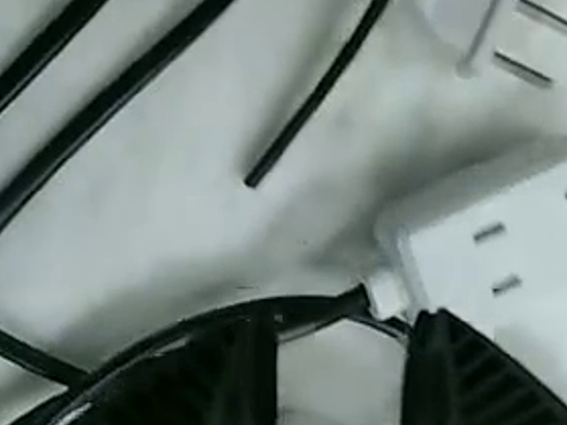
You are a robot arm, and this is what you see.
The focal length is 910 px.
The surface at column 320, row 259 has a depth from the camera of 8.1 inches.
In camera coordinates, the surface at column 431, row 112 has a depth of 8.1 inches.
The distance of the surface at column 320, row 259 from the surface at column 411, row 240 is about 1.1 inches.
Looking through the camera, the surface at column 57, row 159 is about 7.5 inches away.
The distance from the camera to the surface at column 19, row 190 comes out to 7.5 inches.
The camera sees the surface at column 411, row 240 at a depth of 7.3 inches.
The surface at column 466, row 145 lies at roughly 8.2 inches from the camera.
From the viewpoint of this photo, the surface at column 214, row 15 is 7.4 inches away.
